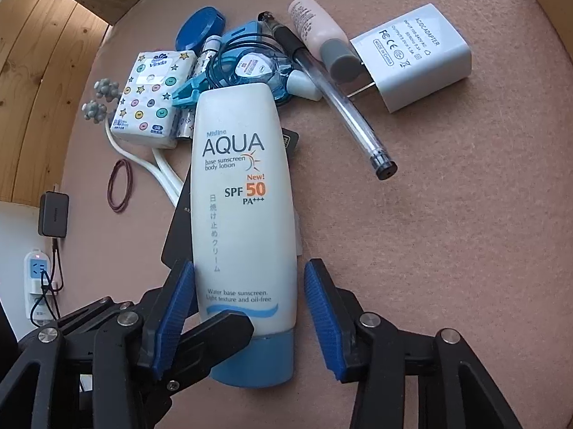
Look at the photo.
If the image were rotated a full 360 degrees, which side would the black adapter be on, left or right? Left
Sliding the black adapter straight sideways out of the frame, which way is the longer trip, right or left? Right
